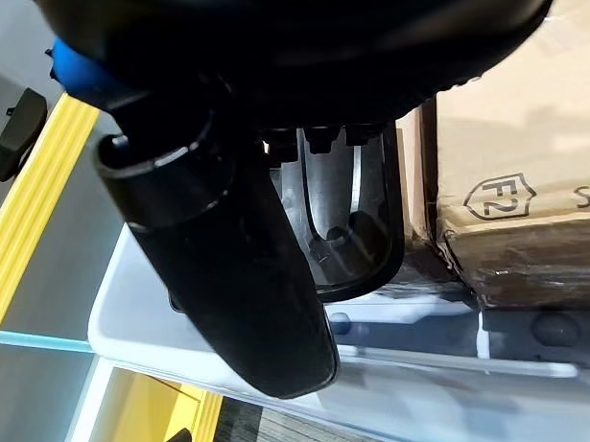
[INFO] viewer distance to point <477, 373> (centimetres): 11.2
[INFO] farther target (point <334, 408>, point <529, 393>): point <334, 408>
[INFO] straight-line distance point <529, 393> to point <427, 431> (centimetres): 4.1
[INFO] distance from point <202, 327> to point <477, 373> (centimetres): 10.7
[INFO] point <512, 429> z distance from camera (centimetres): 10.6
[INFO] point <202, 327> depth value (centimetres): 8.0
